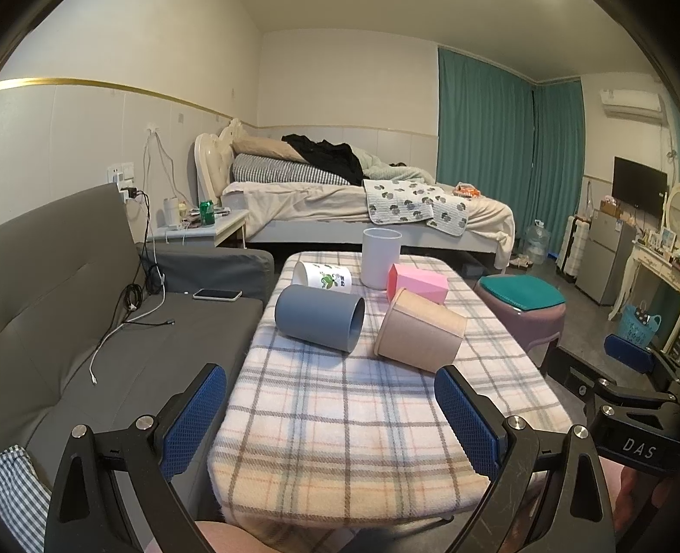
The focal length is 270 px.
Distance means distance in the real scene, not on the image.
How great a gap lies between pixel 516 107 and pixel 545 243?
77.00 inches

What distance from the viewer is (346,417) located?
9.11 inches

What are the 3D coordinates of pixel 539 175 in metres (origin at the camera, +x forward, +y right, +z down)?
(2.728, 2.770, -1.446)

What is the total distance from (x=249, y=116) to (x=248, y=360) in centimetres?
274.5

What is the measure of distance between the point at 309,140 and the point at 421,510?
200.0 centimetres

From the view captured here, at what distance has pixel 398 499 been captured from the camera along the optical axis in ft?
0.49

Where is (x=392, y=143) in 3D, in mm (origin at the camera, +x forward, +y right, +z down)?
(2739, 612, -1520)

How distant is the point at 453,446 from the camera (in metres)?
0.20

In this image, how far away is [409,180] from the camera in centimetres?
179.8

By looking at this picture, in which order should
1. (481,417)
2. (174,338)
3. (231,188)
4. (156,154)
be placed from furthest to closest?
(231,188)
(156,154)
(174,338)
(481,417)

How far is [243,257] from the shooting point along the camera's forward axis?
83.1 cm

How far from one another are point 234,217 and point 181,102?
823mm

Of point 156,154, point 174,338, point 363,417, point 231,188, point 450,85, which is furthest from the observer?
point 450,85

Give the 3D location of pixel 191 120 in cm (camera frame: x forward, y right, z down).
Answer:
(123.0, -88.7, -97.0)

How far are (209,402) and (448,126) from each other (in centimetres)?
345.9

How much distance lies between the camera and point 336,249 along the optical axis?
5.449 ft

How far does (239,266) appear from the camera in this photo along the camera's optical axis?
0.84m

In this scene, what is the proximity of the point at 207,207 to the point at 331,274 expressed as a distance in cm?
86.1

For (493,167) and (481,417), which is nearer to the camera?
(481,417)

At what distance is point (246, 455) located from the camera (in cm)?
18.1

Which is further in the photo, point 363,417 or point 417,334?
point 417,334

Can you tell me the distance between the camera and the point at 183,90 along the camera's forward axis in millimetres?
1054
